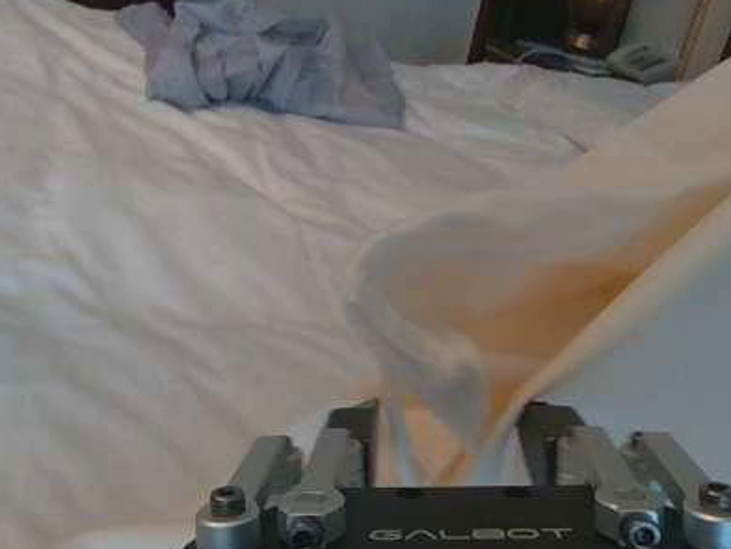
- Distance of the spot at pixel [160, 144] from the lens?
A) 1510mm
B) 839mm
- B
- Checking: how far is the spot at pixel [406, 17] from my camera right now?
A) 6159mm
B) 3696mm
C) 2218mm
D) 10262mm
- B
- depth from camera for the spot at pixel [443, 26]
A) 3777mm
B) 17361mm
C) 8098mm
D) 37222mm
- A
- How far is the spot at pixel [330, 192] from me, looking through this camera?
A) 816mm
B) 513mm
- A
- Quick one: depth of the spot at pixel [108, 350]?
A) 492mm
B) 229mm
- A
